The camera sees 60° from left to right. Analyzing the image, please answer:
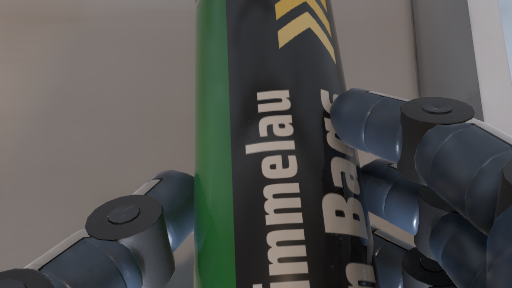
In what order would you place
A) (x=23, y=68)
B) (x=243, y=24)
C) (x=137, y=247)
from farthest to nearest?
(x=23, y=68) → (x=243, y=24) → (x=137, y=247)

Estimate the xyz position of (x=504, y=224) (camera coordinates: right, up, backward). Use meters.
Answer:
(0.038, -0.012, -0.068)

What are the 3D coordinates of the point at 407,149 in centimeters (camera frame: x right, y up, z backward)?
(3.5, -0.1, -10.2)

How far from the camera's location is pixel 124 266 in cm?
10.2

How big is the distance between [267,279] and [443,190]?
4.2 centimetres

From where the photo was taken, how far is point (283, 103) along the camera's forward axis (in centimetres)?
11.6

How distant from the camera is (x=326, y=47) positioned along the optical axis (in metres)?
0.13

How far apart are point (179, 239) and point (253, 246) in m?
0.03

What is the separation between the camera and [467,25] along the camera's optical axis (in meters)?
0.18

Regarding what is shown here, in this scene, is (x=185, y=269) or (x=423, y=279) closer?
(x=423, y=279)

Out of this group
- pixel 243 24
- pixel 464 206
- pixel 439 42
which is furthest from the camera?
pixel 439 42

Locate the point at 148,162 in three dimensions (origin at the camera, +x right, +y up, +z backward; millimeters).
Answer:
(-61, -10, -250)

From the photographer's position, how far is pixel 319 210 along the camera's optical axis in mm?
104

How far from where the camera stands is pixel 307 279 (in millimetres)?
96

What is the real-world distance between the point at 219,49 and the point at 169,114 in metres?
0.14

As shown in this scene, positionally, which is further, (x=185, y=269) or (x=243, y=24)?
(x=185, y=269)

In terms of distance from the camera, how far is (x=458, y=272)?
0.10 meters

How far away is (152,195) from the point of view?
0.393 ft

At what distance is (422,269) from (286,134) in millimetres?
53

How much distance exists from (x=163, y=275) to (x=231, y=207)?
0.088ft

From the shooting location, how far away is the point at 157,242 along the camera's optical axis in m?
0.11

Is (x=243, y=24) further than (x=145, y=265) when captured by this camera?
Yes

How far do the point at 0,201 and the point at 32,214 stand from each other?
0.02 meters
